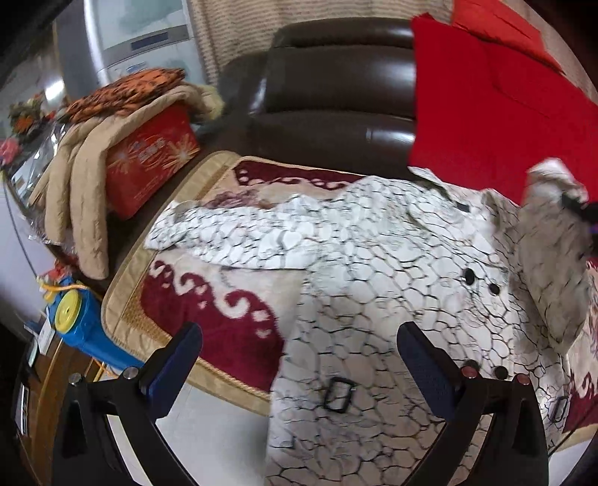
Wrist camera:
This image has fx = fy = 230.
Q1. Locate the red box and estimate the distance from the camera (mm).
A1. column 150, row 165, 407mm

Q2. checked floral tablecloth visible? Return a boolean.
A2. false

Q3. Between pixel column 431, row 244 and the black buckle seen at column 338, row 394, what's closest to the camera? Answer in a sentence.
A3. The black buckle seen at column 338, row 394 is closer to the camera.

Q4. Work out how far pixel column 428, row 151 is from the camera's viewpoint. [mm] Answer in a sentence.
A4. Its depth is about 420mm.

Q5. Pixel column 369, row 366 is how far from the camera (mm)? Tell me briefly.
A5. About 218mm.

